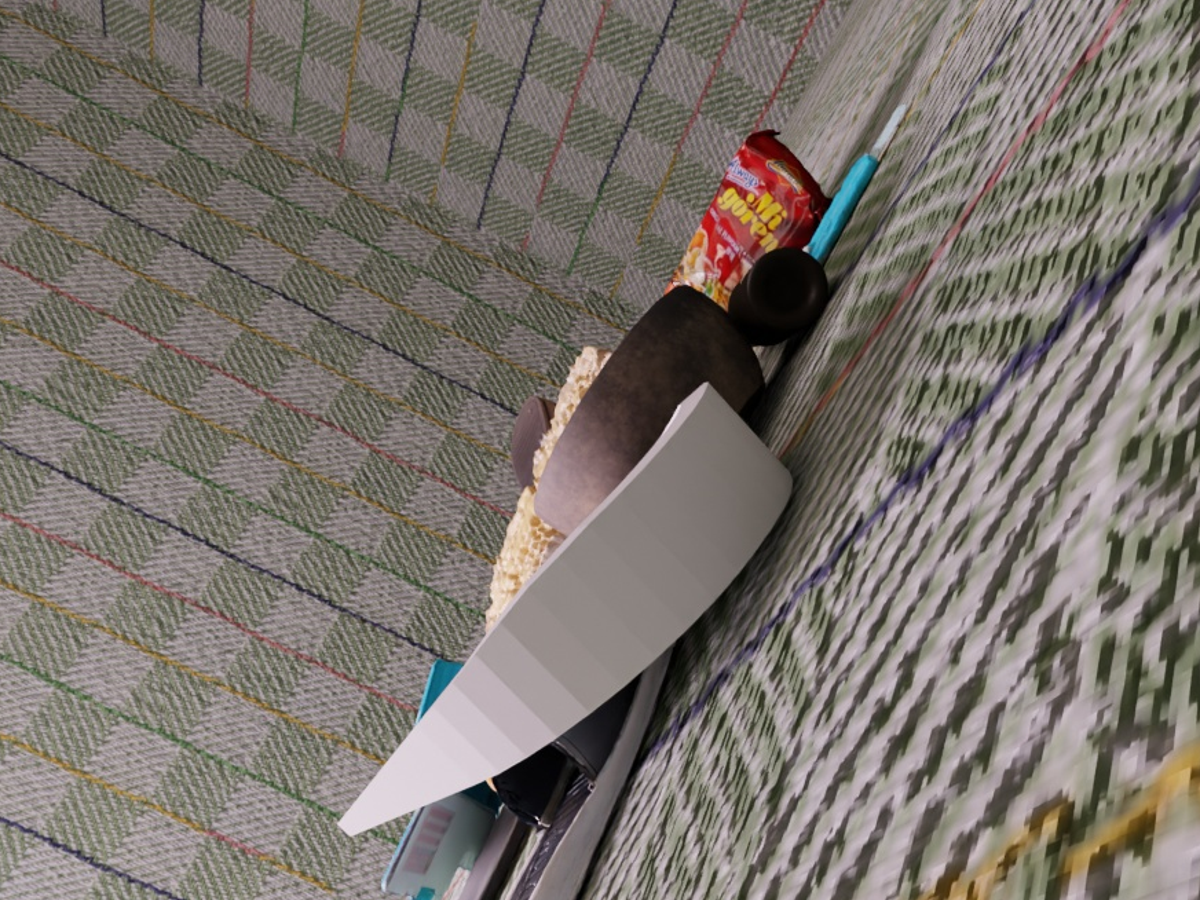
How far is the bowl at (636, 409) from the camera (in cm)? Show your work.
Edges: (535, 504), (752, 348)
Physical size ~ 15.6 cm
Size in the image = sqrt((752 - 535)**2 + (504 - 348)**2) = 267 px
Focal length ~ 1260 px
Distance = focal length * physical size / size in the image = 1260 * 15.6 / 267 = 73.6 cm
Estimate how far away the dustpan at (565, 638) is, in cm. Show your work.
Edges: (726, 400), (351, 835)
Physical size ~ 26.1 cm
Size in the image = sqrt((726 - 351)**2 + (835 - 400)**2) = 574 px
Distance = focal length * physical size / size in the image = 1260 * 26.1 / 574 = 57.3 cm
